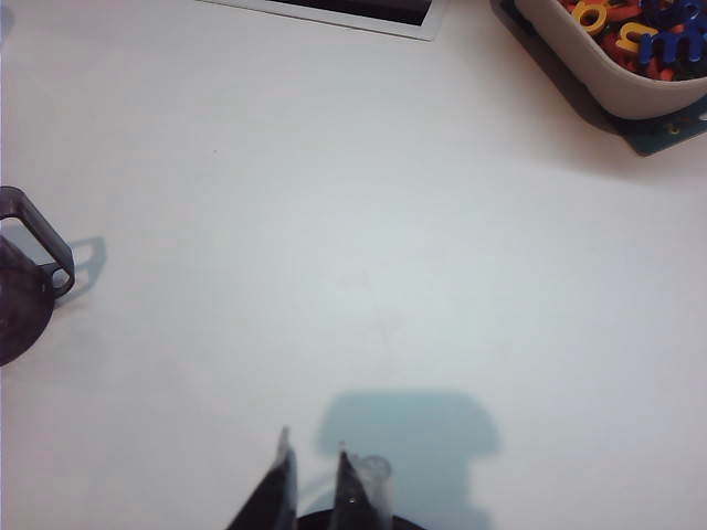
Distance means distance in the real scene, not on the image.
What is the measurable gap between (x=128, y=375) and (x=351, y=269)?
138mm

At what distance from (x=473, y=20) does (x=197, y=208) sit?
0.261 m

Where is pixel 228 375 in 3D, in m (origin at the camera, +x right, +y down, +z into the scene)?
(-0.072, 0.062, 0.275)

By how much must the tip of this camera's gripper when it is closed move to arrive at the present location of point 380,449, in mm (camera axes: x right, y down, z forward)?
(19, 56, 156)

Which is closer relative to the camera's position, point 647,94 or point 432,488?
point 432,488

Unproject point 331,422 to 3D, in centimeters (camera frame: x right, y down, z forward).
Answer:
(-1.4, 8.2, 25.9)

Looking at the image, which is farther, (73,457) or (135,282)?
(135,282)

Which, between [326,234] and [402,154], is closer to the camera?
[326,234]

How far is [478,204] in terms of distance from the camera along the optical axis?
317 mm

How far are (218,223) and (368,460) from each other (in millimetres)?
173

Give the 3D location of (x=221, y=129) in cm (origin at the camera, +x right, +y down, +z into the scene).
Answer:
(-10.0, -9.6, 36.3)

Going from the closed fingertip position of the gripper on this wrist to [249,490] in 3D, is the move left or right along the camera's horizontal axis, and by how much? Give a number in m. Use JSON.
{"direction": "left", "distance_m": 0.045}

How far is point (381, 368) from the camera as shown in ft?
0.889

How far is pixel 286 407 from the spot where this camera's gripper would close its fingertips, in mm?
176

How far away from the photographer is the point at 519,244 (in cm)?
30.2

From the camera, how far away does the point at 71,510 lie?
0.811ft

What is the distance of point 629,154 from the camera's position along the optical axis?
1.077ft

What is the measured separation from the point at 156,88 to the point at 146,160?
71 millimetres

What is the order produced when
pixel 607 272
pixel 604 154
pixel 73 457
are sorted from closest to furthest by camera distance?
pixel 73 457 → pixel 607 272 → pixel 604 154

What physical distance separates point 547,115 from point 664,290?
5.57 inches

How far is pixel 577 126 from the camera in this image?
1.123 ft

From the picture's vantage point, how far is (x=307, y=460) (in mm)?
251

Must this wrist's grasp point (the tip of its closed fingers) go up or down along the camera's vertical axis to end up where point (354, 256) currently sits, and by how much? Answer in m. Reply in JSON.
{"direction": "up", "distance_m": 0.041}

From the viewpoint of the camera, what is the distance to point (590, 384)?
260mm

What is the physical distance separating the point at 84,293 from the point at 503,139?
285 mm

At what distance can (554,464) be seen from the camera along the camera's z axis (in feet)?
0.797

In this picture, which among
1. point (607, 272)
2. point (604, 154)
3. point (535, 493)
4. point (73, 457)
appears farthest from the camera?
point (604, 154)
